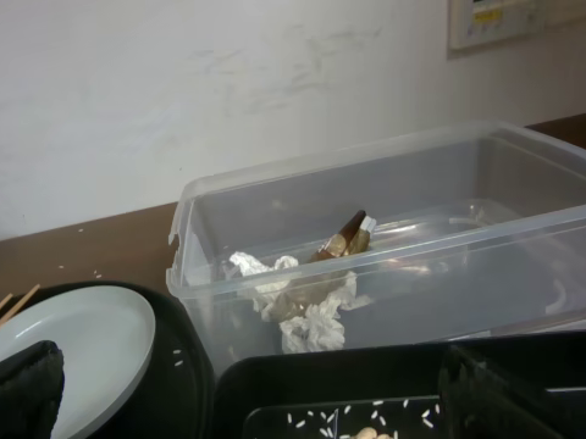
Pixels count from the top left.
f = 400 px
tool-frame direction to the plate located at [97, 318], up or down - down
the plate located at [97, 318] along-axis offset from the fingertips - 24 centimetres
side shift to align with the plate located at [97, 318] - left by 15 centimetres
